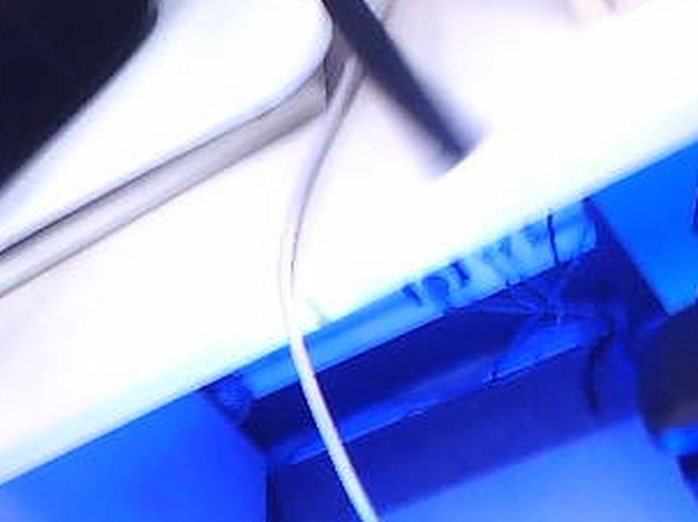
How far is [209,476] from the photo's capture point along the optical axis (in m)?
1.381

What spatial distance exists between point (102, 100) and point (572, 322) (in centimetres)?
87.9

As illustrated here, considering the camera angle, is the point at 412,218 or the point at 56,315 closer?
the point at 412,218

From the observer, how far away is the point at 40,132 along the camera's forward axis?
2.592ft

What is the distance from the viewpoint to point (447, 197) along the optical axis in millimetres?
569

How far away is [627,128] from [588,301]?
3.153 feet

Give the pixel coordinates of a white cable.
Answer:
[322, 409]

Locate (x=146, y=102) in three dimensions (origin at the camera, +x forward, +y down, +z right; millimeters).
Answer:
(731, -112, -143)

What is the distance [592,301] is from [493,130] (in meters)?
0.926

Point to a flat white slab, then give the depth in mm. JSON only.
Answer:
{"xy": [199, 61], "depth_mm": 725}

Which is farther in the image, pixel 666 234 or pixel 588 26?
pixel 666 234

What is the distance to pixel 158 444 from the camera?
50.84 inches

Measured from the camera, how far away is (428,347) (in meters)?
1.547

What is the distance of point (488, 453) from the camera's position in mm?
1458

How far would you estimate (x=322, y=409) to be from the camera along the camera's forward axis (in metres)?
0.592

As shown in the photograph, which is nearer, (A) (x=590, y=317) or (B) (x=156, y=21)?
(B) (x=156, y=21)

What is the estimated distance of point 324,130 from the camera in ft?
2.198

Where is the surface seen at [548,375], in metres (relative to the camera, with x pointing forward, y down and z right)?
(1.486, 0.156, 0.271)

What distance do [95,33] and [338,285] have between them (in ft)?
1.125
